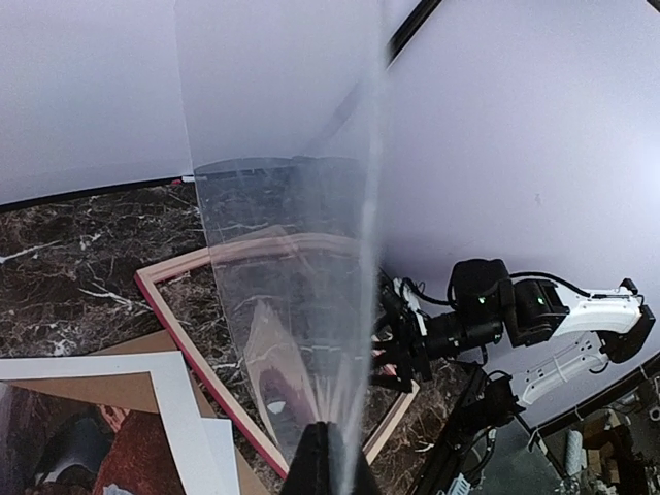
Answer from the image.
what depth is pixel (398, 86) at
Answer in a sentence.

The distance from the camera to pixel (398, 86) is 32in.

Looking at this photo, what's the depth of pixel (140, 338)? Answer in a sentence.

Pixel (140, 338) has a depth from the camera of 16in.

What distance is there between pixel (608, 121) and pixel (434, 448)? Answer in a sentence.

The distance from pixel (608, 121) to pixel (434, 448) is 30in.

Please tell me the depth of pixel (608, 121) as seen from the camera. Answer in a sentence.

Pixel (608, 121) is at a depth of 22in.

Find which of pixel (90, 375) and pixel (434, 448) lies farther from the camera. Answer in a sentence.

In this photo, of pixel (90, 375) and pixel (434, 448), the more distant one is pixel (434, 448).

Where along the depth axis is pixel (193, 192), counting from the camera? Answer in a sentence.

From the lens, pixel (193, 192) is about 26in away.

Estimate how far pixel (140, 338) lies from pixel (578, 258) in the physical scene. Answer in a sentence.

The straight-line distance between pixel (578, 258) and pixel (140, 338) is 34in.

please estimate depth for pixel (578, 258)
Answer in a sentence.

From the lens, pixel (578, 258) is about 26in away.

